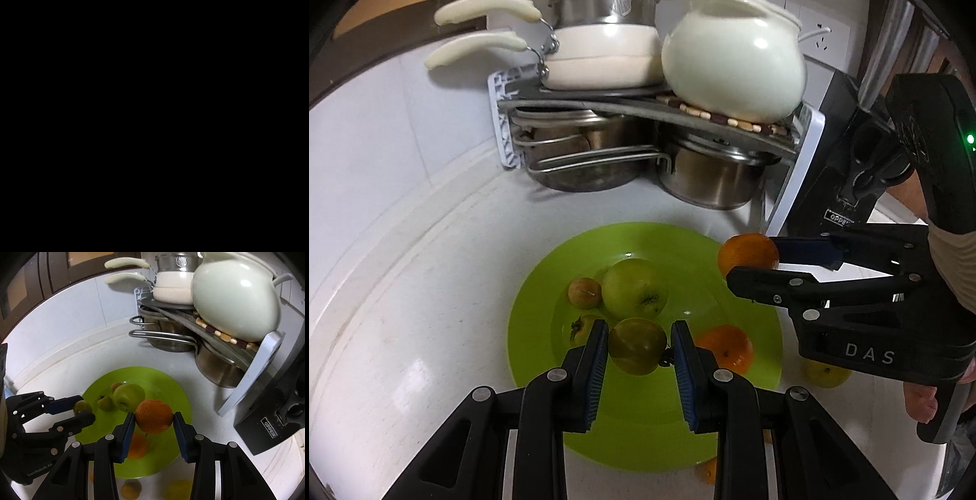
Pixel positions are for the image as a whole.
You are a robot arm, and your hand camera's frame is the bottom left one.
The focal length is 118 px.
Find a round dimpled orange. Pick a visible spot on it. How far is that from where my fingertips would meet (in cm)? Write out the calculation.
Where the fingertips would meet: at (155, 415), depth ≈ 12.9 cm
Round dimpled orange: at (154, 416), depth ≈ 10.7 cm
Forward = object depth - fingertip depth = 10.7 - 12.9 = -2.2 cm
Right of the fingertips ≈ -0.1 cm
Down from the fingertips ≈ -0.5 cm
Total distance = √(forward² + right² + down²) = √((-2.2)² + (-0.1)² + (-0.5)²) = 2.3 cm
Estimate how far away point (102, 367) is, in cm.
30.2
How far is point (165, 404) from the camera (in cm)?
11.7
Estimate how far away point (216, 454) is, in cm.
6.1
